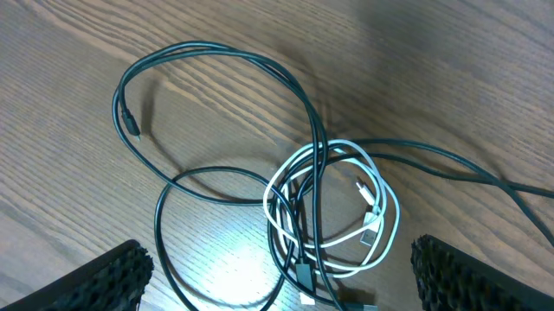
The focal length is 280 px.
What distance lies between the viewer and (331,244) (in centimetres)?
24.6

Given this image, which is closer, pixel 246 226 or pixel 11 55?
pixel 246 226

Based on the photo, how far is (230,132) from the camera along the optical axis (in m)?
0.270

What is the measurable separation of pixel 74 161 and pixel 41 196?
0.164 ft

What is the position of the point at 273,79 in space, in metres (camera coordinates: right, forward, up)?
(-0.005, 0.271, 0.073)

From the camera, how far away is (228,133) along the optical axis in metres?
0.271

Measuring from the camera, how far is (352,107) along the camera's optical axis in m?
0.263

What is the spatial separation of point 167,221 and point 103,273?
0.691 ft

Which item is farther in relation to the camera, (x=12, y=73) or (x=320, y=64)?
(x=12, y=73)

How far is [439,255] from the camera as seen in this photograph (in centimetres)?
8.0

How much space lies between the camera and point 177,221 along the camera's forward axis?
26.8cm

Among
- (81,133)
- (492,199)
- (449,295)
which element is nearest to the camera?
(449,295)

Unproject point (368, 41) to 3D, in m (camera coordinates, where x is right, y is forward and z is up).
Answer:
(0.085, 0.267, 0.110)

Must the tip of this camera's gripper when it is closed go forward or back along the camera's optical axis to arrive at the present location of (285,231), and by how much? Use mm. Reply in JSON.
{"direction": "forward", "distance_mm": 150}

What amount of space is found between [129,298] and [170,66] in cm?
24.6

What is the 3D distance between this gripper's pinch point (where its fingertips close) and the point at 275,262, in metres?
0.162

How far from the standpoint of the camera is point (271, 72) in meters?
0.252

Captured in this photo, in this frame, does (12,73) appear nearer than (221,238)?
No

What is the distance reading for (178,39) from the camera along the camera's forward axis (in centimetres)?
28.3

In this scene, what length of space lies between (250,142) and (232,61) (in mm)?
82

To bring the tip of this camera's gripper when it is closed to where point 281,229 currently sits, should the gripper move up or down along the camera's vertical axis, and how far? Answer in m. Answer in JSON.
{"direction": "down", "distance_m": 0.030}

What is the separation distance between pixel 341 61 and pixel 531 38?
6.80 inches

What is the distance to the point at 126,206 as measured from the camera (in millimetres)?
273

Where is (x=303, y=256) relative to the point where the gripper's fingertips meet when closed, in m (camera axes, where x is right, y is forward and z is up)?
(0.022, 0.150, -0.054)

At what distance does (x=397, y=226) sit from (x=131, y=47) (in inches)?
12.34

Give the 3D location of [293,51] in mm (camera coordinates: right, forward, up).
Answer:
(14, 272, 101)

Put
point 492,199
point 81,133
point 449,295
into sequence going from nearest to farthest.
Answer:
1. point 449,295
2. point 492,199
3. point 81,133
